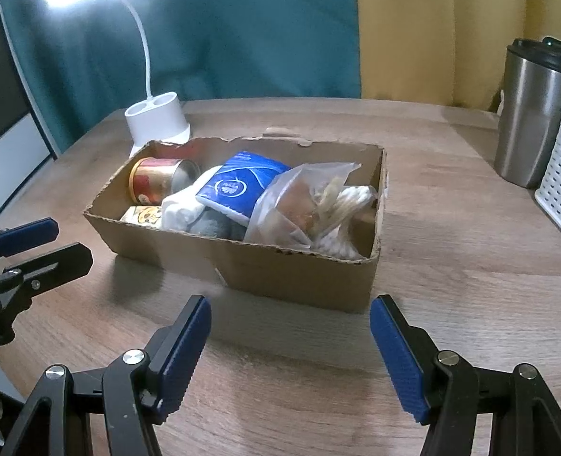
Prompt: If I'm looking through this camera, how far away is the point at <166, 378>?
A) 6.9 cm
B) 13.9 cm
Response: A)

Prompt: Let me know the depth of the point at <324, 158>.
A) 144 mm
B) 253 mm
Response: B)

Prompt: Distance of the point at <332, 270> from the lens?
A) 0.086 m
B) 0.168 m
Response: B)

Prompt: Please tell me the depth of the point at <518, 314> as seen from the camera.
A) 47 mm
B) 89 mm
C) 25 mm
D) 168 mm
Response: D)

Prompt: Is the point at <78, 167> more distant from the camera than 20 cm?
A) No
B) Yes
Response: B)

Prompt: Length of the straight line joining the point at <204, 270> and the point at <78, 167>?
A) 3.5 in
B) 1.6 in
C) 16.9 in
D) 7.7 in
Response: C)

